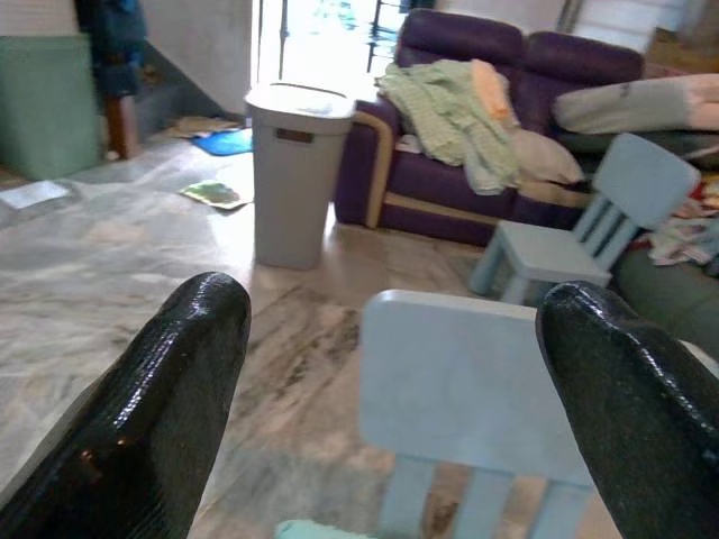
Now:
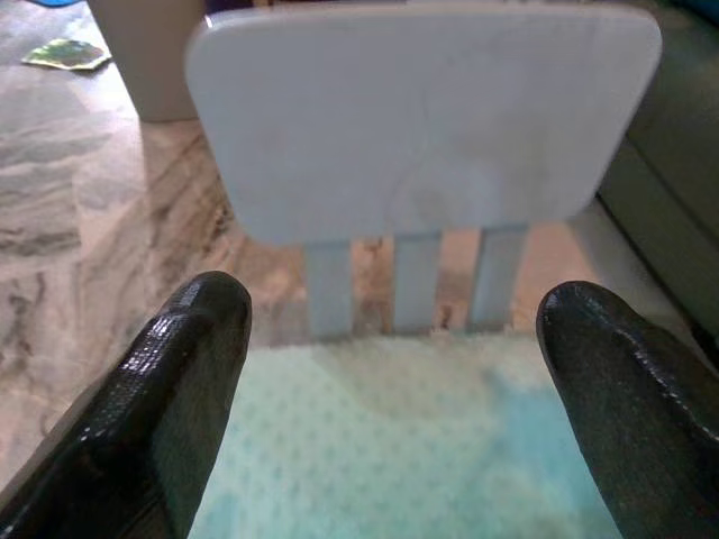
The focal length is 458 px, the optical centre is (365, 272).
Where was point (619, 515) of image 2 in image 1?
on the gripper
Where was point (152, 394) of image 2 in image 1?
on the gripper
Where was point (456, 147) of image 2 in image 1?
[543, 413]
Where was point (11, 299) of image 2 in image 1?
hidden
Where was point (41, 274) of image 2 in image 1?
hidden
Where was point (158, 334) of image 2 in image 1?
on the gripper
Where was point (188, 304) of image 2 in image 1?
on the gripper
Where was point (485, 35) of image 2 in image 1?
hidden
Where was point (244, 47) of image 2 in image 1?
[409, 316]
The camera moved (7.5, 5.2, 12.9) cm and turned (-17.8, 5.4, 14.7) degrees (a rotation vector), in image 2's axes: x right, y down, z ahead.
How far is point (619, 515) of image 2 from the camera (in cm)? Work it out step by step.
Match in image 1: it moves with the camera, so can't triangulate
Depth by eye ≈ 7.8 cm
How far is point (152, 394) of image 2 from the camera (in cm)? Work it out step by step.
Match in image 1: it moves with the camera, so can't triangulate
Depth by eye ≈ 6.2 cm
